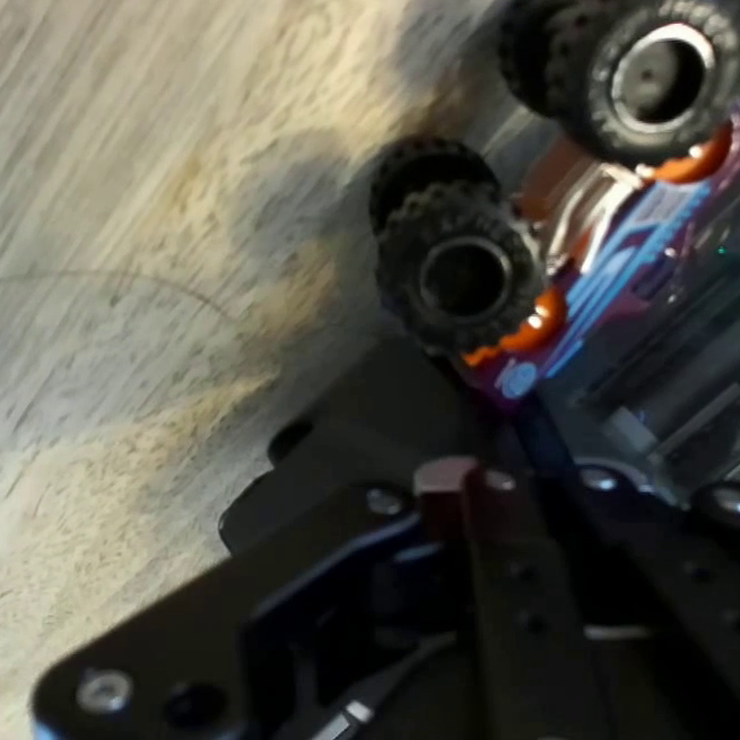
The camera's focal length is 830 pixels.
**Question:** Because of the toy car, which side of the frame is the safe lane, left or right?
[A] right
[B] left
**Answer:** B

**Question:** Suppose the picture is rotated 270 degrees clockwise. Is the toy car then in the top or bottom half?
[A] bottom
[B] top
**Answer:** B

